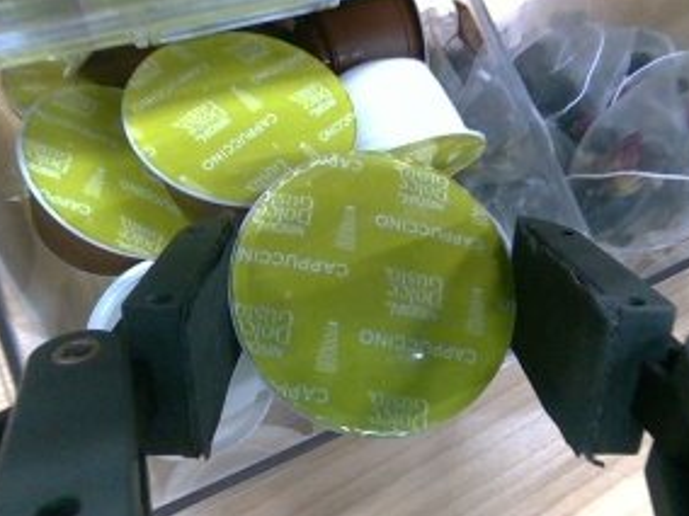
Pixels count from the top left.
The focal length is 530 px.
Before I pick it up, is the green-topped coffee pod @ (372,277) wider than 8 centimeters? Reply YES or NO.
NO.

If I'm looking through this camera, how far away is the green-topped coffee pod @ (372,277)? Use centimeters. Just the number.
8.8

